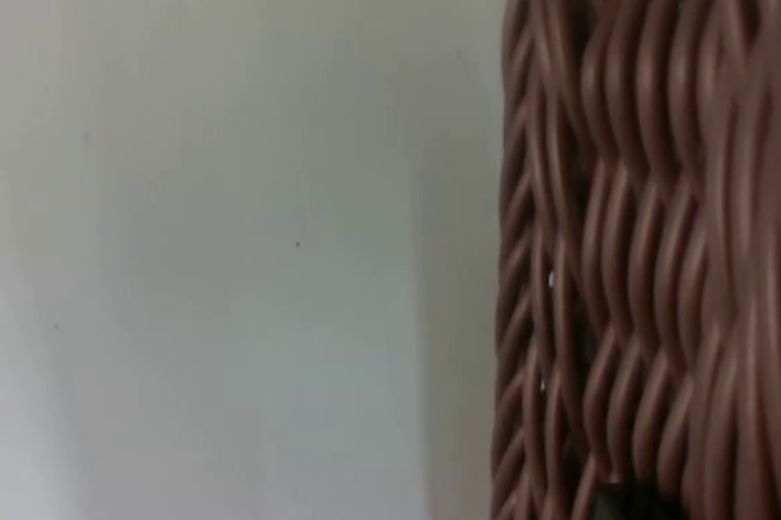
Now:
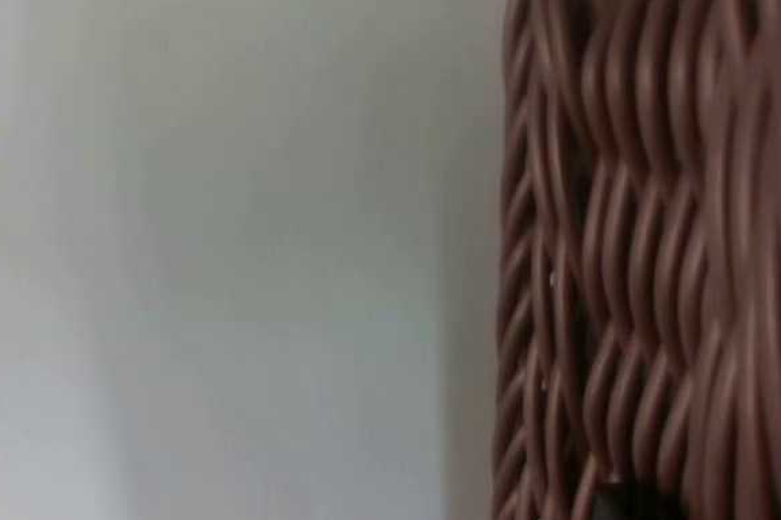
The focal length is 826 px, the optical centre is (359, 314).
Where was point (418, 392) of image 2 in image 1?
[338, 463]
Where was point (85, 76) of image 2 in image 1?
[10, 174]
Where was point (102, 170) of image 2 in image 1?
[25, 261]
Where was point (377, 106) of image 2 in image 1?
[294, 195]
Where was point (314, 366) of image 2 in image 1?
[235, 441]
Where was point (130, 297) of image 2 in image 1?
[52, 381]
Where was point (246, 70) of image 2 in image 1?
[167, 165]
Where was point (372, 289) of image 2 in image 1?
[291, 366]
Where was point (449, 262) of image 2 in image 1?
[366, 338]
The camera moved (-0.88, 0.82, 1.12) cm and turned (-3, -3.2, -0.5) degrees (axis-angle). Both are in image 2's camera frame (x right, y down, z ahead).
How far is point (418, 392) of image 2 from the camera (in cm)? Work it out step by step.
Match in image 1: (338, 463)
Lens distortion: small
Corrected for the turn = (338, 463) rotated by (3, 3.2, 0.5) degrees = (383, 419)
Shift in x = 383 - 418 = -35 px
Pixels from centre = 383 - 359 = 24 px
Depth = (focal length * move right - pixels from centre * move ahead) / shift = (826 * (-0.88) - 24 * 1.12) / (-35) = (-726.88 - 26.88) / (-35) = -753.76 / (-35) = 21.5 cm
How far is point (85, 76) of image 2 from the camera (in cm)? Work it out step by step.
Match in image 1: (10, 174)
Lens distortion: small
Corrected for the turn = (10, 174) rotated by (3, 3.2, 0.5) degrees = (61, 130)
Shift in y = 130 - 76 = 54 px
Pixels from centre = 130 - 314 = -184 px
Depth = (focal length * move down - pixels from centre * move ahead) / shift = (826 * 0.82 - (-184) * 1.12) / 54 = (677.32 - (-206.08)) / 54 = 883.4 / 54 = 16.4 cm
